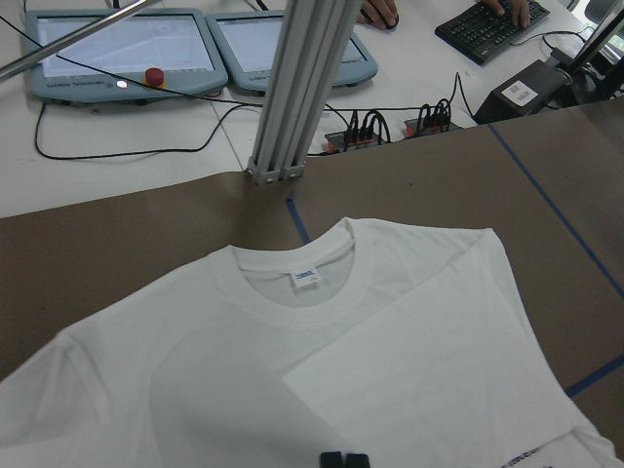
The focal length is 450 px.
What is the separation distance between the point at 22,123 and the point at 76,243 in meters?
0.31

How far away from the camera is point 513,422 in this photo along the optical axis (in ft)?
1.55

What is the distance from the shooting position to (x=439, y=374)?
487 millimetres

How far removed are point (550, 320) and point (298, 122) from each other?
39.5cm

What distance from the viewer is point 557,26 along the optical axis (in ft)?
4.18

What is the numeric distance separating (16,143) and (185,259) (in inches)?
13.95

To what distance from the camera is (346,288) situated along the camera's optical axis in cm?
52.0

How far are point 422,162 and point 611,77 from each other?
679mm

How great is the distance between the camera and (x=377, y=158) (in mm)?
653

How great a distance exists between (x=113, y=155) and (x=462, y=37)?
0.85 m

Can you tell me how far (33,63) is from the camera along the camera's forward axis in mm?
676

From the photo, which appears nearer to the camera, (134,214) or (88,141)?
(134,214)

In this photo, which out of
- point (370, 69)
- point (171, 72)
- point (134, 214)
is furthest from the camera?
point (370, 69)

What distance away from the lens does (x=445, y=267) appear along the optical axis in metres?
0.57

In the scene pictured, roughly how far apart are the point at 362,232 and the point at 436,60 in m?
0.64

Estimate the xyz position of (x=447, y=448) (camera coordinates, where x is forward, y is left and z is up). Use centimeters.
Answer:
(44.2, -13.1, -20.7)

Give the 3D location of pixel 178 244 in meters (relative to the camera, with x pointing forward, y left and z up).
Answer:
(0.498, 0.147, -0.008)

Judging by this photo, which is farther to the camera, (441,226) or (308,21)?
(441,226)

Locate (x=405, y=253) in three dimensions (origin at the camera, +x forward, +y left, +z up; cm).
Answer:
(56.9, -11.6, -2.2)

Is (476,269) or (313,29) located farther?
(476,269)

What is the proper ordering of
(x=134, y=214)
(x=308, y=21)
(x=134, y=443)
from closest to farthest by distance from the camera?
(x=134, y=443) < (x=308, y=21) < (x=134, y=214)

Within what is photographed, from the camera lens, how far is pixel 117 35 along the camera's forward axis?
0.77 meters

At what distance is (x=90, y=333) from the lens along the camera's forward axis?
0.42 meters
